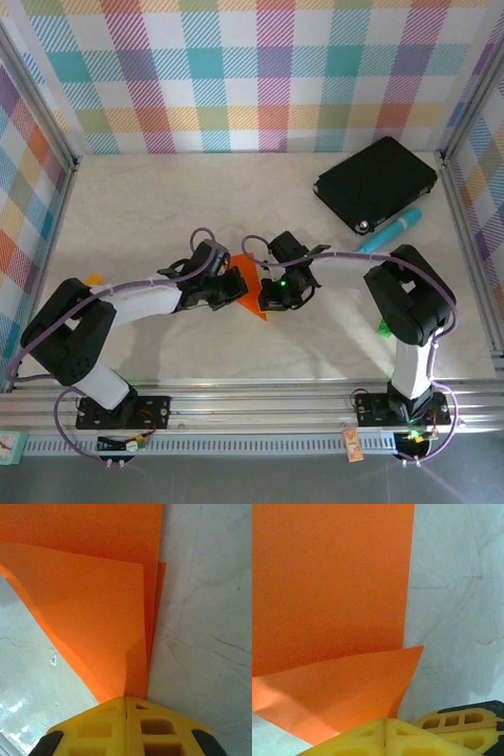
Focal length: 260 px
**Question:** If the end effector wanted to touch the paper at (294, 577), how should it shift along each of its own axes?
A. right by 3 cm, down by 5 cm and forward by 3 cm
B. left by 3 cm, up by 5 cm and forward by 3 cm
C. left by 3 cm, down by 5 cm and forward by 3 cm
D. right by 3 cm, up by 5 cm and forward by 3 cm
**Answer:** B.

